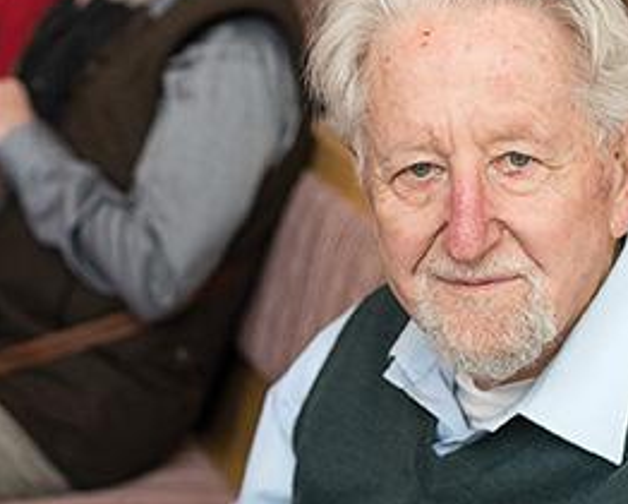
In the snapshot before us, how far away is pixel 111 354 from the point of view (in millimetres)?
2950

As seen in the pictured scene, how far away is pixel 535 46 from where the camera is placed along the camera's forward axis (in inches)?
64.2

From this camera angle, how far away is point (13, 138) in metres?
2.98

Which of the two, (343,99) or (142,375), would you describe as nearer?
(343,99)

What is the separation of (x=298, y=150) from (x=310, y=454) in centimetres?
114

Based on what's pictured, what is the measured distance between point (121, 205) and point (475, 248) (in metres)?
1.33

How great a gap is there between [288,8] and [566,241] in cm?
138

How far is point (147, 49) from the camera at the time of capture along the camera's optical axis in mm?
2936

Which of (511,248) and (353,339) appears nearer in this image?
(511,248)

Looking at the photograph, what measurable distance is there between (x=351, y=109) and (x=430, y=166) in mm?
111

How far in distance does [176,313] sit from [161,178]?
23 centimetres

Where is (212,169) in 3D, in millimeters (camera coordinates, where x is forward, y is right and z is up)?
(2838, -147, 119)

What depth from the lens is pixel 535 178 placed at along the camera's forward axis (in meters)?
1.65

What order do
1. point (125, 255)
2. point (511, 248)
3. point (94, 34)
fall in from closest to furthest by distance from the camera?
point (511, 248), point (125, 255), point (94, 34)

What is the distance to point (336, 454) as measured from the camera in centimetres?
187

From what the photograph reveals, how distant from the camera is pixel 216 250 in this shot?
2863mm

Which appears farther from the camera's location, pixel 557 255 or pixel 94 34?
pixel 94 34

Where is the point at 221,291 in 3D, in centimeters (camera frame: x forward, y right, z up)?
(298, -14, -6)

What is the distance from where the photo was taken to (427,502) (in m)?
1.75

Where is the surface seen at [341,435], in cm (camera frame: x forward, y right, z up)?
(189, 3, -18)

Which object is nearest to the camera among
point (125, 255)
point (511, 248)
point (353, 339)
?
point (511, 248)

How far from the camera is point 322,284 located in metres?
2.81

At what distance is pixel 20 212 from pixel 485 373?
157 cm
